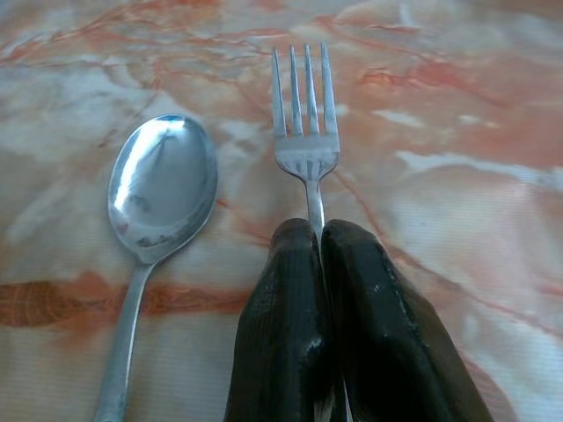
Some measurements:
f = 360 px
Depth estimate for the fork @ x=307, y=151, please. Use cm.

14.2

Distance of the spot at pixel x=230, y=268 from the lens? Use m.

0.124

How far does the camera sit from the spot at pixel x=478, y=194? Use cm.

14.0

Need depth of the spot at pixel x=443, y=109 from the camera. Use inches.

6.9

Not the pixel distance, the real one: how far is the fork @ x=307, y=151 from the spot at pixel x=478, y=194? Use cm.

7.0

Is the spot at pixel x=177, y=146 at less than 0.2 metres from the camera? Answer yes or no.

yes

